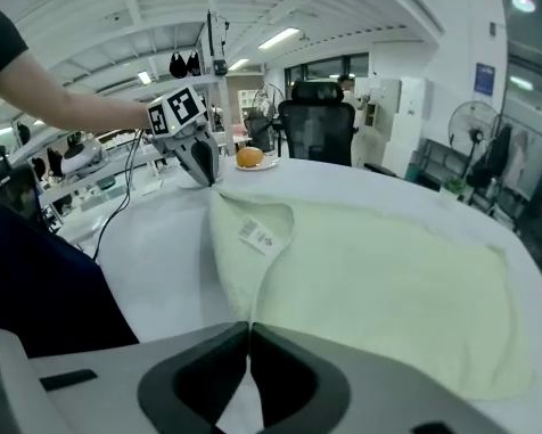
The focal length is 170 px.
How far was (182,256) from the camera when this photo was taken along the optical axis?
249 mm

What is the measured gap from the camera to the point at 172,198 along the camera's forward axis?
0.418 metres

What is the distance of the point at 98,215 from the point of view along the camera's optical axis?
43.23 inches

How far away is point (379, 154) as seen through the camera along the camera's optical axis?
112.43 inches

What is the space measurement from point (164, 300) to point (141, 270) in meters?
0.083

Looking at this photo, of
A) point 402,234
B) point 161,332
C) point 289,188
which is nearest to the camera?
point 161,332

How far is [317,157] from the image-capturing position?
3.843 feet

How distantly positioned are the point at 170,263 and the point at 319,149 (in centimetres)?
116.5

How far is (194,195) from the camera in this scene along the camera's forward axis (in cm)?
42.6

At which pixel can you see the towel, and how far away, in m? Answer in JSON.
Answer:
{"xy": [383, 285], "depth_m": 0.201}

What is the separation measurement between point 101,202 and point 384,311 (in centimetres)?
220.7

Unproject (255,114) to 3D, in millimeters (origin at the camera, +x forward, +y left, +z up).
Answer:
(3175, 258, 2013)

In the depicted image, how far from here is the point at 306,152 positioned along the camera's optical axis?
115.7 cm

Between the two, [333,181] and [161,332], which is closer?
[161,332]

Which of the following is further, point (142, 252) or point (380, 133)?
point (380, 133)

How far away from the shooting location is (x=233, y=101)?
212.45 inches

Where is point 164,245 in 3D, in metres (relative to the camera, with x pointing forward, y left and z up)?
(0.271, 0.191, -0.048)

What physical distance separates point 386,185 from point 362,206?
0.186 metres
